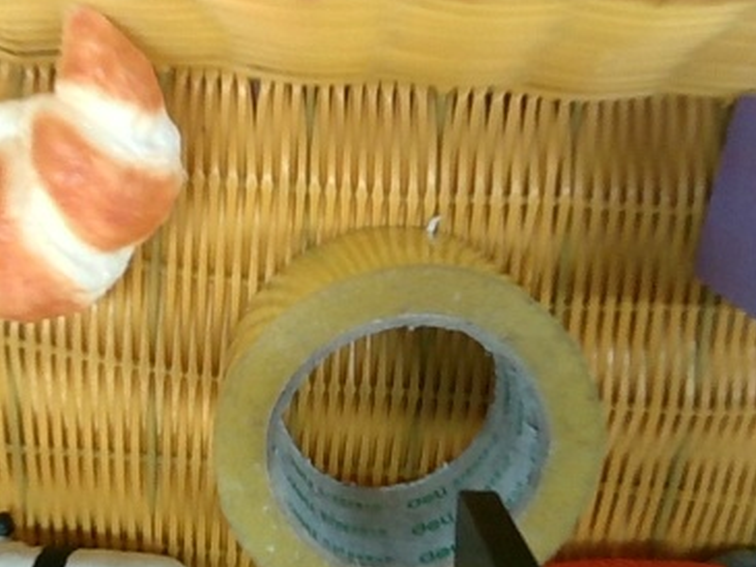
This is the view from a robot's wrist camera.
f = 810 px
1. How distant is the basket near x=522, y=96 from the gripper fingertips? I need it in centimeters. No need to be exact. Leave out the unit.
16
2. what's the forward distance to the croissant near x=21, y=203 from the fingertips along the gripper's pointing direction
I need it in centimeters. No need to be exact. Leave out the unit.
6
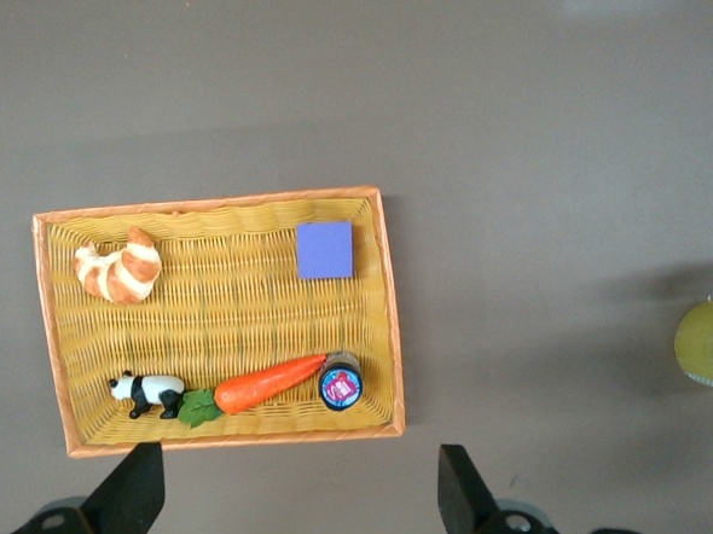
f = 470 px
3. How distant is the carrot near x=238, y=393 from the gripper fingertips? I need it in centimeters. No need to be exact. Leave out the unit.
40
4. what's the forward distance to the brown basket near x=227, y=311 from the fingertips along the gripper's pointing direction
I need it in centimeters. No need to be exact. Leave out the unit.
42
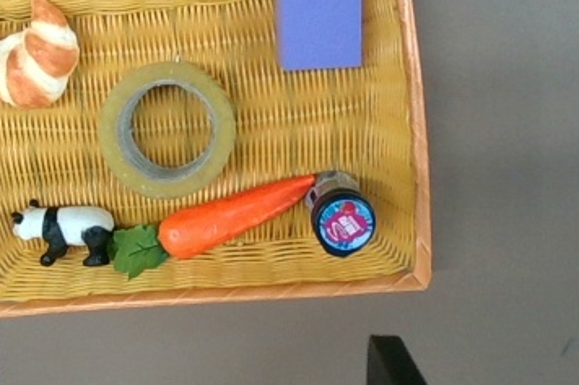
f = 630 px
5. How distant is the croissant near x=23, y=70 from the gripper fingertips? I need it in centimeters. No need to be exact. Leave out the unit.
39
6. what's the forward distance to the brown basket near x=200, y=7 from the fingertips along the gripper's pointing direction
I need it in centimeters. No need to be exact. Leave out the unit.
39
